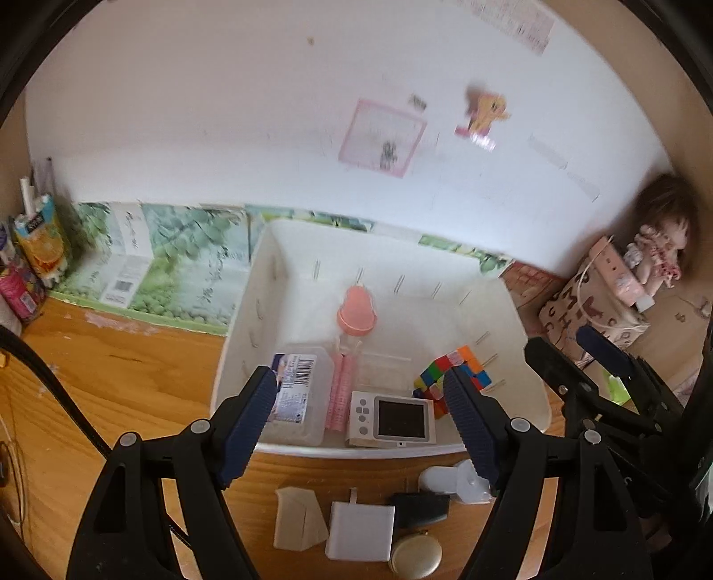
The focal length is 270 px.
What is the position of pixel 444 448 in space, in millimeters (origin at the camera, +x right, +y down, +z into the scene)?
(69, 118, 185)

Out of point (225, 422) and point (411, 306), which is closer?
point (225, 422)

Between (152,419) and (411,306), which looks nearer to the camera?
(152,419)

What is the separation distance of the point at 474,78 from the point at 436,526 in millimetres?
443

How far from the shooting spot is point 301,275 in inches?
14.16

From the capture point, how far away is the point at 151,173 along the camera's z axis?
22.8 cm

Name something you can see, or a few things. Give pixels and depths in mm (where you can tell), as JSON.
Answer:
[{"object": "gold round case", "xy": [415, 556]}, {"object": "white bin", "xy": [268, 286]}, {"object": "pink tape dispenser", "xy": [357, 310], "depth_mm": 332}, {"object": "white charger", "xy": [361, 531], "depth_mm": 164}, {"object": "patterned bag", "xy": [597, 308]}, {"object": "white dispenser", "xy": [455, 482], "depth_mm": 217}]

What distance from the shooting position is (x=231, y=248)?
32.5cm

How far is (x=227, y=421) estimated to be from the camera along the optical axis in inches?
2.91

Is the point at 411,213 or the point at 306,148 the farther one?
the point at 411,213

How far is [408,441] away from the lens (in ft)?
0.755

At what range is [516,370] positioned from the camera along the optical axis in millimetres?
277

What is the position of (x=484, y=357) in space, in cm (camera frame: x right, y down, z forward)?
(17.3, 8.1, 33.9)

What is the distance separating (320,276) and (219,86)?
0.877 feet

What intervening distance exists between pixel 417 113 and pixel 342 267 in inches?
8.30

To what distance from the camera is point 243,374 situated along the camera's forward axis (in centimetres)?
22.8

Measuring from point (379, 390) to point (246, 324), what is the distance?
15.5 cm

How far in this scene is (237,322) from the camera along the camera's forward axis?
0.686 feet
